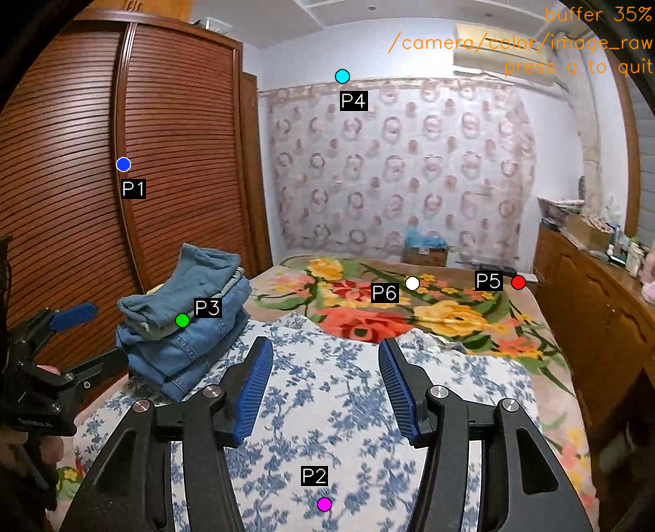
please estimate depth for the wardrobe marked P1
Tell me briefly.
0.64 m from the camera.
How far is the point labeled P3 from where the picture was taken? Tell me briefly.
Estimated at 0.37 m.
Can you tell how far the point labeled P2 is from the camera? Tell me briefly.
It's roughly 0.23 m from the lens.
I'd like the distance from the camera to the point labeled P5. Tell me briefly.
It's 1.31 m away.
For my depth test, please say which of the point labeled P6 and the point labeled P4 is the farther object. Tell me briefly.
The point labeled P4 is further away.
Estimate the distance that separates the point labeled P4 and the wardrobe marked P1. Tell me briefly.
Estimated: 1.89 m.
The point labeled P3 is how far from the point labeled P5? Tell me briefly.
Straight line: 1.73 m.
